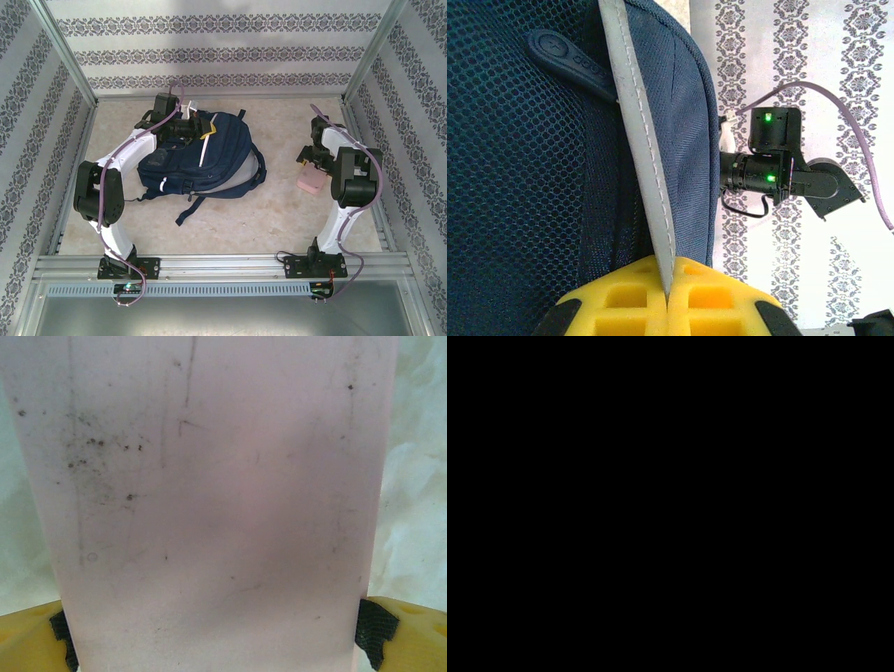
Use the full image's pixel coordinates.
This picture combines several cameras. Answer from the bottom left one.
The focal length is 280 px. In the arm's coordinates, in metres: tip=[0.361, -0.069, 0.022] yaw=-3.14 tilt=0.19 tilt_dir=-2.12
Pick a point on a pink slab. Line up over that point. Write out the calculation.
Pink slab: pixel (210, 490)
Going straight down, the gripper lands at: (225, 611)
Gap right in the image ≈ -0.005 m
Gap up in the image ≈ 0.045 m
Image right, in the arm's axes = (cos(yaw), sin(yaw)) = (cos(-3.14), sin(-3.14)) = (-1.000, -0.002)
Image up, in the arm's axes = (-sin(yaw), cos(yaw)) = (0.002, -1.000)
Move = gap right × image right + gap up × image up = -0.005 × (-1.000, -0.002) + 0.045 × (0.002, -1.000) = (0.005, -0.045) m
Target = tip + move = (0.361, -0.069) + (0.005, -0.045) = (0.366, -0.114) m
Length of the move = √(0.005² + (-0.045)²) = 0.045 m
Lined up to begin with (within 0.02 m)? 0.045 ≥ 0.02, so no
